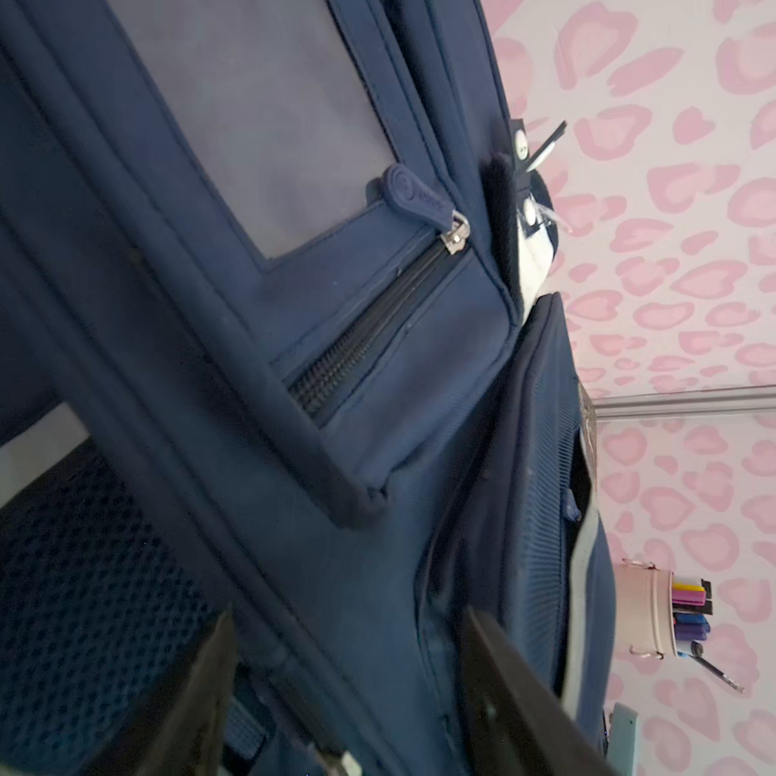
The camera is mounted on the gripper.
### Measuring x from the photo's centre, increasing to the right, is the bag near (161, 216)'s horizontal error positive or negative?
negative

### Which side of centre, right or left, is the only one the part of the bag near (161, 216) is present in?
left

